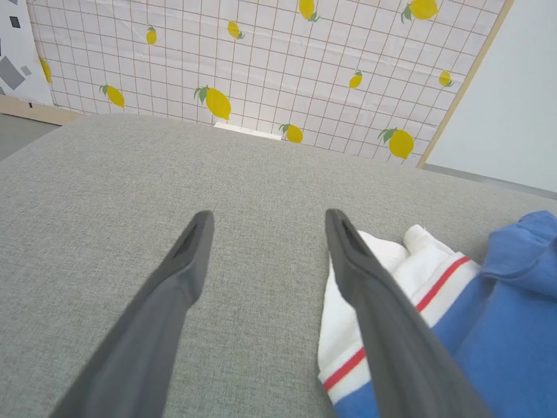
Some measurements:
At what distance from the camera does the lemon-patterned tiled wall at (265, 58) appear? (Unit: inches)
Maybe 29.4 in.

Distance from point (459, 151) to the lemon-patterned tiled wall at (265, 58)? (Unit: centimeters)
Best guess: 79.7 cm.

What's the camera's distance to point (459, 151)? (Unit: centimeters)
Its depth is about 106.5 cm.

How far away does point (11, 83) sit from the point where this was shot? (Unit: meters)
Roughly 0.815 m from the viewpoint.

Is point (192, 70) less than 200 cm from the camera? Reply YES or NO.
YES

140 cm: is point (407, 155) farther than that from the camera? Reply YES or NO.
NO

